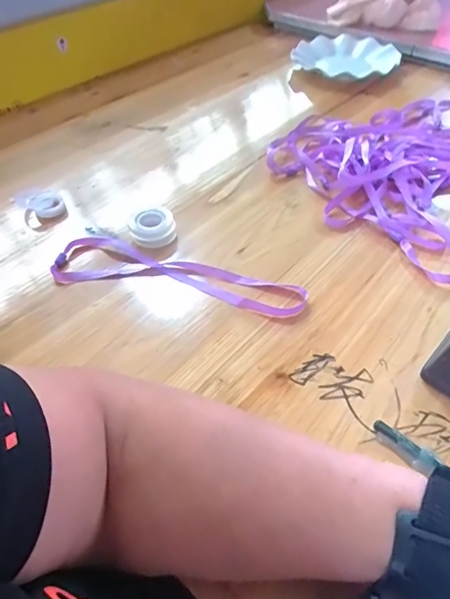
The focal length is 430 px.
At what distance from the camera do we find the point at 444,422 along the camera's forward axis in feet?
1.071

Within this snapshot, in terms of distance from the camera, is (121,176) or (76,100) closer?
(121,176)

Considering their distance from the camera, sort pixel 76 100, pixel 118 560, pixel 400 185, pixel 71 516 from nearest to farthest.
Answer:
1. pixel 71 516
2. pixel 118 560
3. pixel 400 185
4. pixel 76 100

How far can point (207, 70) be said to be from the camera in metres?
0.770

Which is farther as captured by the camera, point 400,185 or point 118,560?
point 400,185

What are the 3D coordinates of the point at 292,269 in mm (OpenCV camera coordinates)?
(69, -31, 440)

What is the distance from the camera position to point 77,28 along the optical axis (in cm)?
71.3

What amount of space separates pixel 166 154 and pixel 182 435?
1.587ft

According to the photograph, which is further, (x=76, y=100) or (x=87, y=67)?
(x=87, y=67)

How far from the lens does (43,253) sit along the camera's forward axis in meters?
0.477

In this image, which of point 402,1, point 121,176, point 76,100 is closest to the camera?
point 121,176

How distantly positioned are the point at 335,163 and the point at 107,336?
357mm

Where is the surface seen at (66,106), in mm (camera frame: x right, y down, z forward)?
(-244, -298, 670)

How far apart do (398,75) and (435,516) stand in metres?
0.778

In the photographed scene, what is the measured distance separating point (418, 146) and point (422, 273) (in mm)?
234

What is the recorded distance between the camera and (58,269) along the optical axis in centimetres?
43.8

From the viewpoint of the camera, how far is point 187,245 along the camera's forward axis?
46.0cm

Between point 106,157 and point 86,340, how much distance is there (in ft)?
1.025

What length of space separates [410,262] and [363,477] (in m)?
0.276

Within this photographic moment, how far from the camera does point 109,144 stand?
0.607 m

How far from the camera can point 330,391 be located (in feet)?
1.134

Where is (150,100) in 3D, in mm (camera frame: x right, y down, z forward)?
(-122, -325, 710)

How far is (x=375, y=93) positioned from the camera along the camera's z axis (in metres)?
0.729
